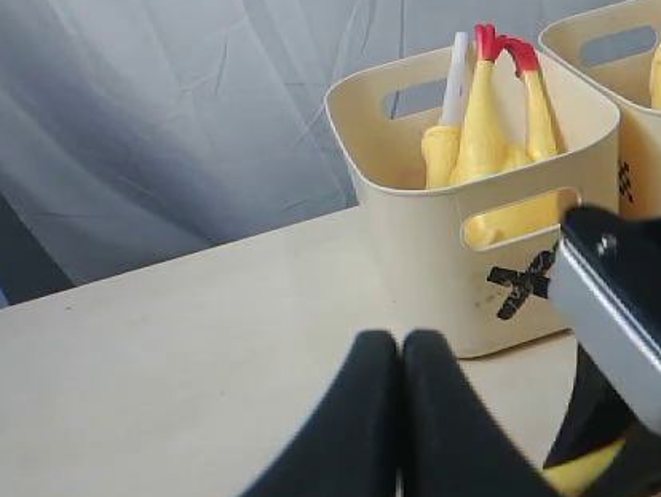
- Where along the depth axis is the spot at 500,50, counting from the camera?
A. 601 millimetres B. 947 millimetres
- A
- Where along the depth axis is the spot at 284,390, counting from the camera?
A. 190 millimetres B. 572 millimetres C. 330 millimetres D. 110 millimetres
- B
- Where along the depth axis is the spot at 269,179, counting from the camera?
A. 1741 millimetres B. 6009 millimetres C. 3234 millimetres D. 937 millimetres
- D
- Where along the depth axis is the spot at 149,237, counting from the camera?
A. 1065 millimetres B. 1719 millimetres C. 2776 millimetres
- A
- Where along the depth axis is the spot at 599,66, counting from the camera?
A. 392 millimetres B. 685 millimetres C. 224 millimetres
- B
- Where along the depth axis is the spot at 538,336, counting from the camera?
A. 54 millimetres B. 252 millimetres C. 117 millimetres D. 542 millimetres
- D
